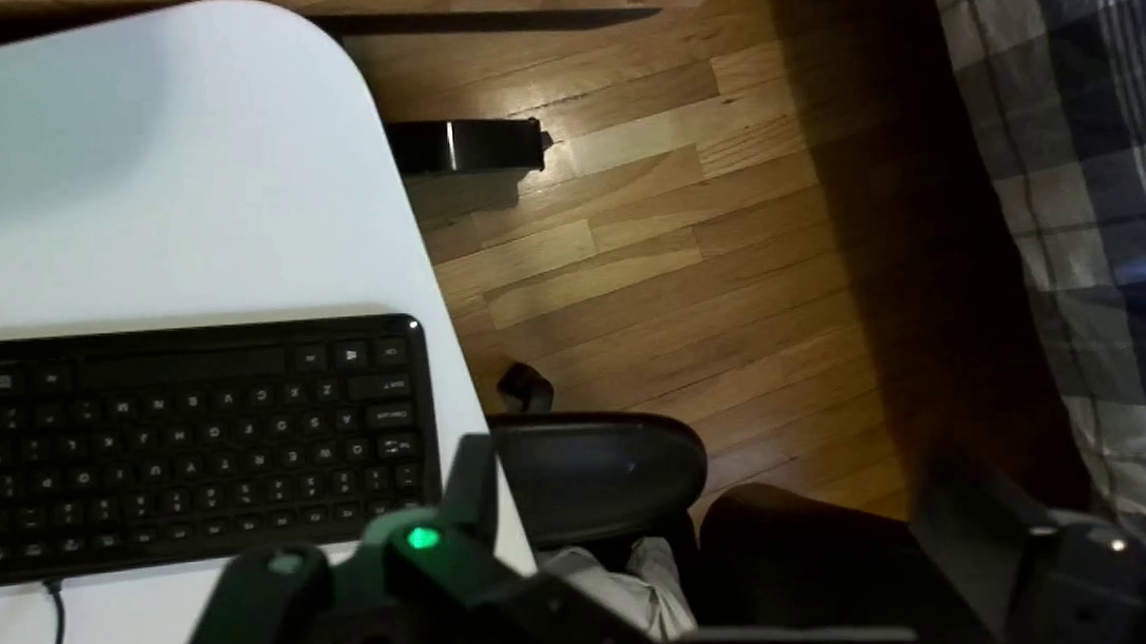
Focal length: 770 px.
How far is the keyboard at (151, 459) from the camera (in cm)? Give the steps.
Actual size ~ 13.6 cm
Opposite edges: (142, 333), (159, 563)
Apparent size = sqrt((159 - 142)**2 + (563 - 333)**2) = 231 px
Depth = focal length * actual size / apparent size = 770 * 13.6 / 231 = 45.3 cm
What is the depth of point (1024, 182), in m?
1.013
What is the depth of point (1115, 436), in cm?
102.6
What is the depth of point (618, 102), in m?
1.267
